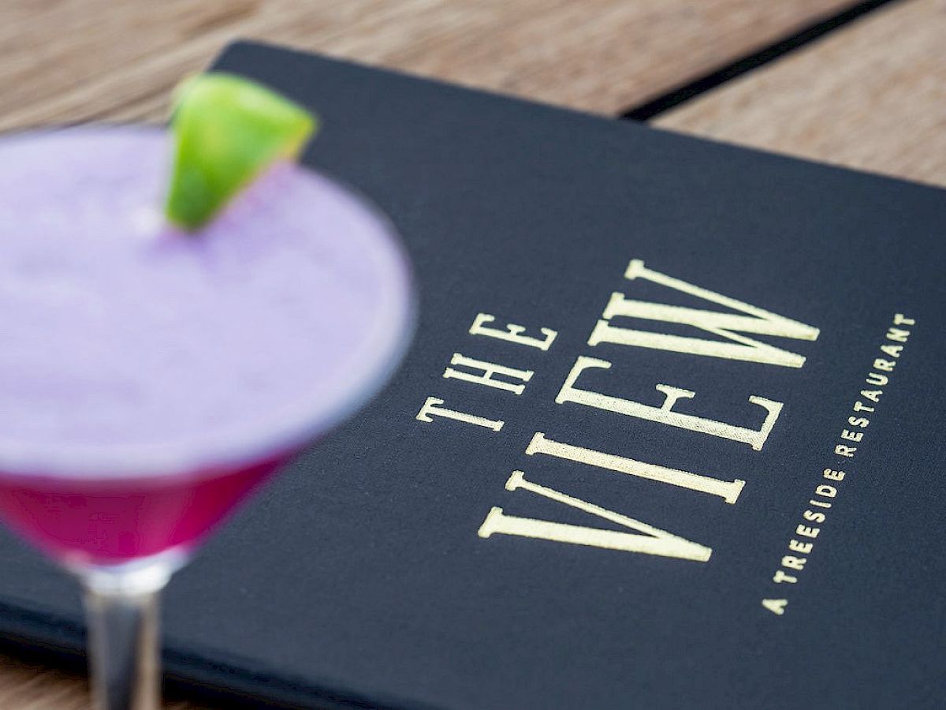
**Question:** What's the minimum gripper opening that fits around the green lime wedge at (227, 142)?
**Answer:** 2.3 cm

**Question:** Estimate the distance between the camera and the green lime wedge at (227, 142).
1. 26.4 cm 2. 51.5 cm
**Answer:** 2

